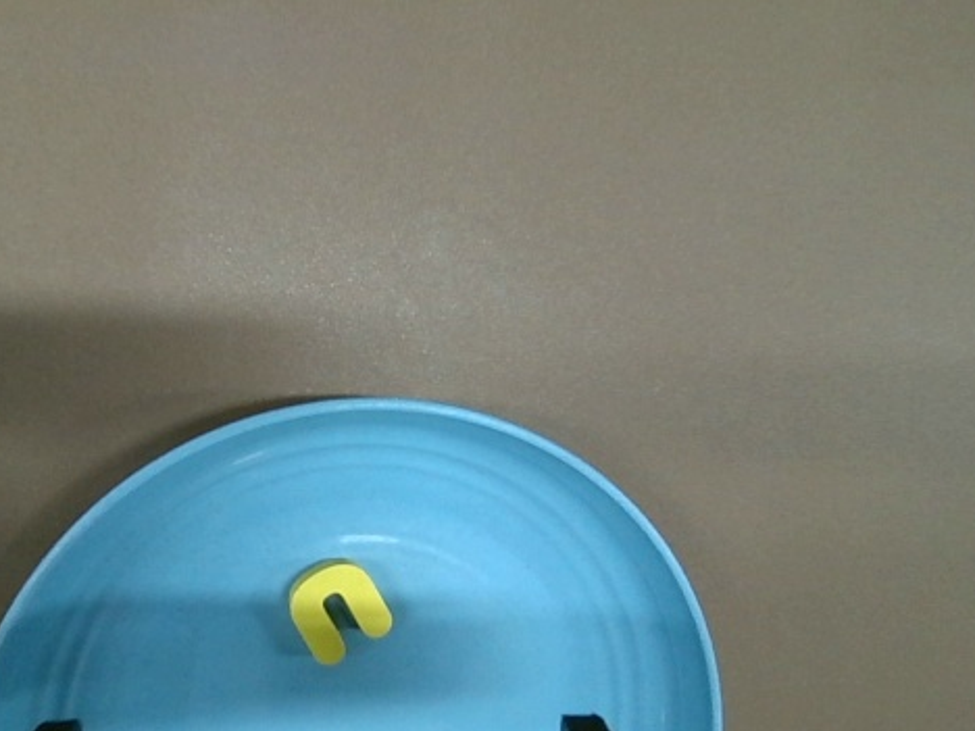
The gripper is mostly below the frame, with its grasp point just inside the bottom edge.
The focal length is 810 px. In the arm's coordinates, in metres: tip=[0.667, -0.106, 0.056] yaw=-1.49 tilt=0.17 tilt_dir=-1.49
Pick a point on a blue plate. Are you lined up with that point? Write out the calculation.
Blue plate: pixel (123, 638)
Going straight down, the gripper lands at: (303, 640)
Gap right in the image ≈ -0.046 m
Gap up in the image ≈ 0.003 m
Image right, in the arm's axes = (cos(yaw), sin(yaw)) = (cos(-1.49), sin(-1.49)) = (0.081, -0.997)
Image up, in the arm's axes = (-sin(yaw), cos(yaw)) = (0.997, 0.081)
Move = gap right × image right + gap up × image up = -0.046 × (0.081, -0.997) + 0.003 × (0.997, 0.081) = (-0.001, 0.046) m
New position = tip + move = (0.667, -0.106) + (-0.001, 0.046) = (0.666, -0.060) m
Length of the move = √((-0.001)² + 0.046²) = 0.046 m
Lined up (within 0.02 m)? 0.046 ≥ 0.02, so no
